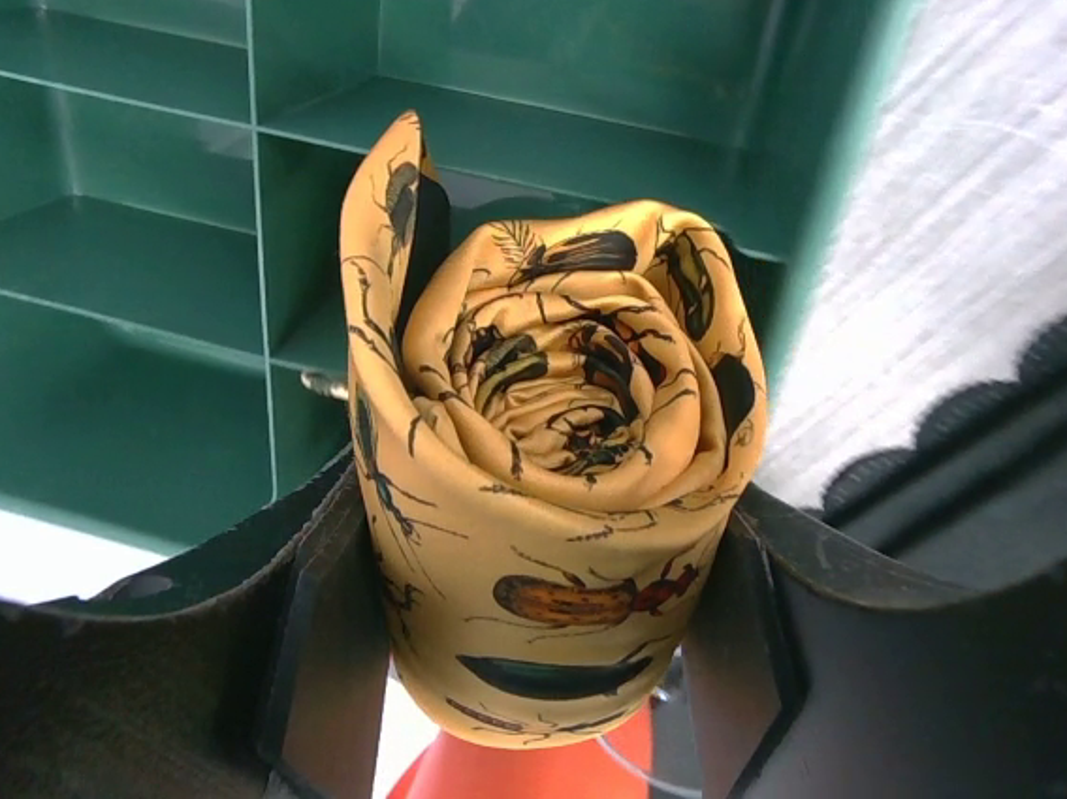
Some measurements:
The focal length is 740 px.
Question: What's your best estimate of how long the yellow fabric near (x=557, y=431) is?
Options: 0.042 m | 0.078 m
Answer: 0.078 m

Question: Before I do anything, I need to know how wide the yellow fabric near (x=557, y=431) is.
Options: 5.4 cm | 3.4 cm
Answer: 5.4 cm

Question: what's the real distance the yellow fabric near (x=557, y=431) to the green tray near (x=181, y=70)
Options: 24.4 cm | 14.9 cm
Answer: 14.9 cm

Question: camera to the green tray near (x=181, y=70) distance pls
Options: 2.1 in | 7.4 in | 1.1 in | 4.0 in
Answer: 7.4 in

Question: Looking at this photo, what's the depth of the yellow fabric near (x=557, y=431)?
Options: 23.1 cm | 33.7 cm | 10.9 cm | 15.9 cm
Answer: 10.9 cm

